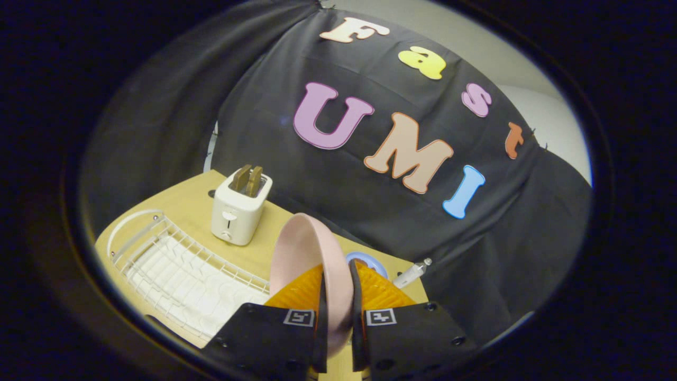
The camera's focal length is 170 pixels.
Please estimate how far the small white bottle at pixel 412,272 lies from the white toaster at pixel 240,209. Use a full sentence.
In the real scene, the small white bottle at pixel 412,272 and the white toaster at pixel 240,209 are separated by 598 millimeters, point to point.
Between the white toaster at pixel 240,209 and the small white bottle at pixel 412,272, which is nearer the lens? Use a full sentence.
Of the small white bottle at pixel 412,272 and the white toaster at pixel 240,209, the lower depth value goes to the white toaster.
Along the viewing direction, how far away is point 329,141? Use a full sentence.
Point 329,141 is at a depth of 705 millimeters.
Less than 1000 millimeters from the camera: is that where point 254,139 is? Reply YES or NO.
YES.
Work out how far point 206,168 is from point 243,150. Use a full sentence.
Measured in 3D, the distance from point 206,168 to point 243,150 is 280 millimeters.
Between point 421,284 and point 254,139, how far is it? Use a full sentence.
Taking depth into account, point 254,139 and point 421,284 are 1092 millimeters apart.
